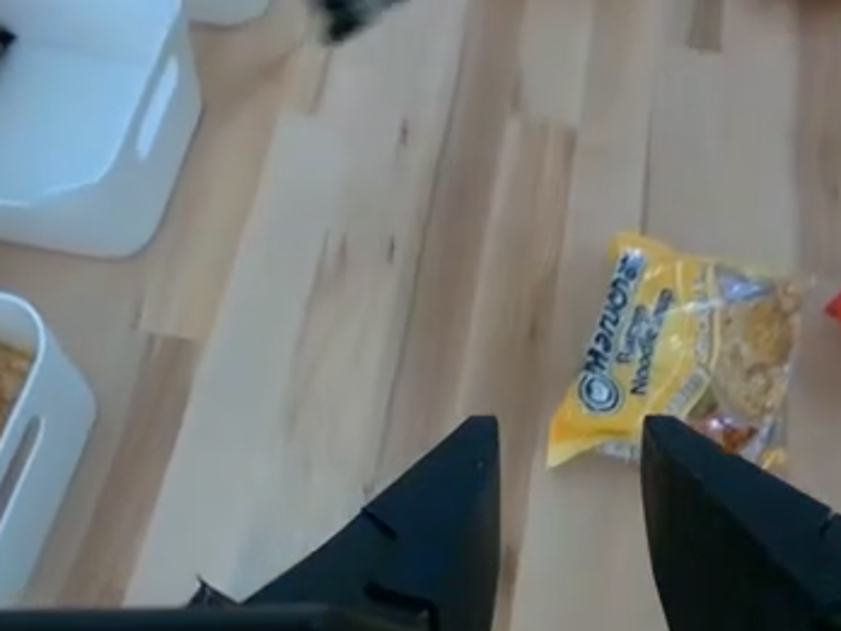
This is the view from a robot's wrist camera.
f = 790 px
### Which side border of the image, right or left, has more space between it and the yellow packet @ x=687, y=356?
A. left
B. right
A.

### Would the NumPy slice img[:, :img.shape[1] // 2] include the part of the white bin @ x=47, y=163?
A. yes
B. no
A.

### A crop window starts centred on the image; to bring it closer to the white bin @ x=47, y=163, should it slide right or left?
A. left
B. right
A.

### If an object sitting exactly at the photo's centre swapped places with the yellow packet @ x=687, y=356, which way would the yellow packet @ x=687, y=356 move, left or right?
A. left
B. right
A.

